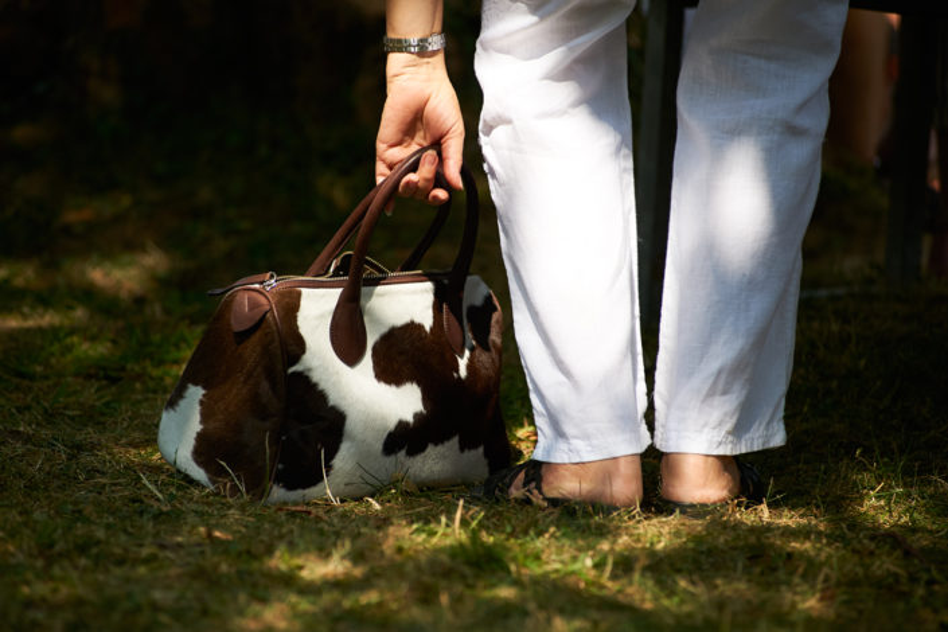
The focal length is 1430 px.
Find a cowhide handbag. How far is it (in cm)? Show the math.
Location: (344, 374)
Edge pixels: (162, 449), (498, 309)
Span in pixels = sqrt((498 - 162)^2 + (449 - 309)^2) = 364 px
Physical span: about 35.3 cm
Distance from the camera = focal length * physical span / span in pixels = 1430 * 35.3 / 364 = 138.7 cm
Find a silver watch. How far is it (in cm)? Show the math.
Location: (414, 43)
Edge pixels: (383, 46), (444, 42)
Span in pixels = sqrt((444 - 383)^2 + (46 - 42)^2) = 61 px
Physical span: about 5.6 cm
Distance from the camera = focal length * physical span / span in pixels = 1430 * 5.6 / 61 = 131.3 cm
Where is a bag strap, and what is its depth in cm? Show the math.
Location: (352, 289)
Edge pixels: (344, 362), (465, 166)
Span in pixels = sqrt((465 - 344)^2 + (362 - 166)^2) = 230 px
Physical span: about 22.3 cm
Distance from the camera = focal length * physical span / span in pixels = 1430 * 22.3 / 230 = 138.6 cm
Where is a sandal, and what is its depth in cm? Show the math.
Location: (534, 490)
Edge pixels: (487, 478), (620, 510)
Span in pixels = sqrt((620 - 487)^2 + (510 - 478)^2) = 137 px
Physical span: about 13.2 cm
Distance from the camera = focal length * physical span / span in pixels = 1430 * 13.2 / 137 = 137.8 cm
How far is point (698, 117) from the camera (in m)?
1.31
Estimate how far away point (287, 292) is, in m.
1.36
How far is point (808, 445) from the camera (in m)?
1.61
